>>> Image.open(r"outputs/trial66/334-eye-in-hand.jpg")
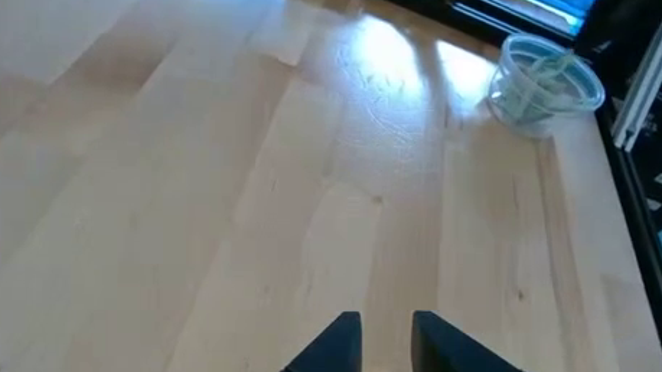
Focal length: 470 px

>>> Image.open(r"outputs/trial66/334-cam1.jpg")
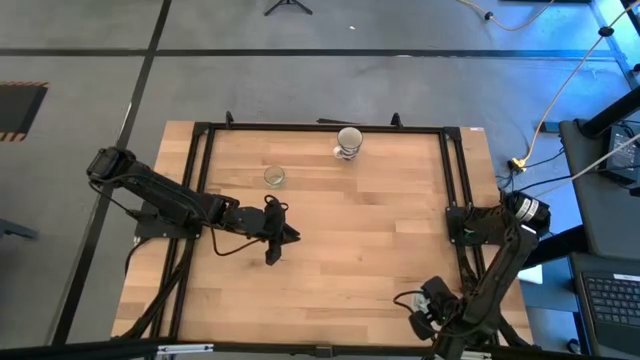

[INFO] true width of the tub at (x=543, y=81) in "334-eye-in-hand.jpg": 4.0 inches.
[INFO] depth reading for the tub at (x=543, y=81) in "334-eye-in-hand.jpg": 17.8 inches.
